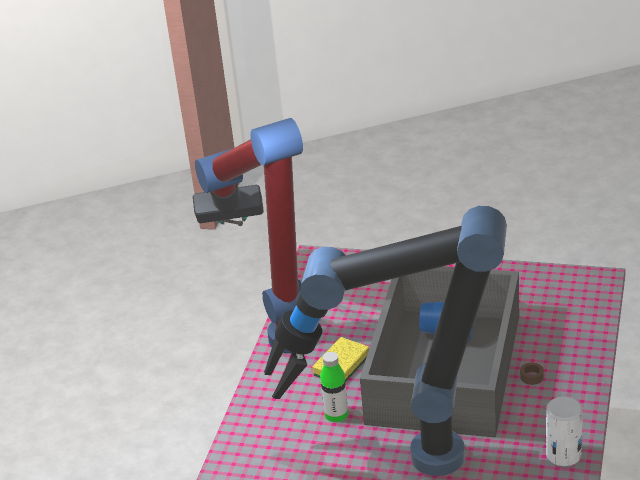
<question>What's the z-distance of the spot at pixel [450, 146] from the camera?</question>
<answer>508 cm</answer>
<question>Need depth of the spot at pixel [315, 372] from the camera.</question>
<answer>295 cm</answer>
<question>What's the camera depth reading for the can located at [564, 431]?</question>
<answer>263 cm</answer>
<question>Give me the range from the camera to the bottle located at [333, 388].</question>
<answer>279 cm</answer>
